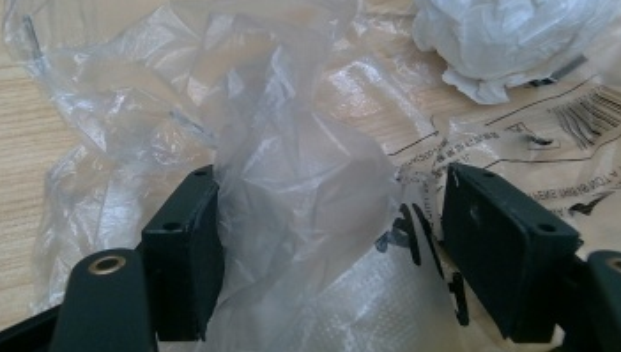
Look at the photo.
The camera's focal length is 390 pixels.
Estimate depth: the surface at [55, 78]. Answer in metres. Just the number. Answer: 0.129
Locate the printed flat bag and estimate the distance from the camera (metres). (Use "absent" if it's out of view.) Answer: [561, 135], 0.112 meters
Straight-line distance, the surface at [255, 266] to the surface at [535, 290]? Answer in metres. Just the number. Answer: 0.057
